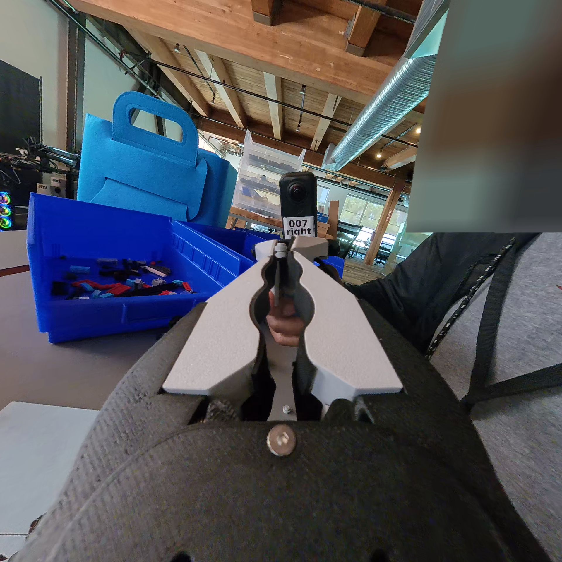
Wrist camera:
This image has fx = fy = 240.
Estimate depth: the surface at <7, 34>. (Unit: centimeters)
288.2 centimeters.
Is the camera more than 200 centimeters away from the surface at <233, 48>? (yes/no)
Yes.
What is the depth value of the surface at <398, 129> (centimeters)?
466.3 centimeters.
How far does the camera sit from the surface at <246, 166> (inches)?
66.2 inches.
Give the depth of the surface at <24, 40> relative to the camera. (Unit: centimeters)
305.7 centimeters.
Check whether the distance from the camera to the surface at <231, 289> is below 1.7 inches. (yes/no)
No.
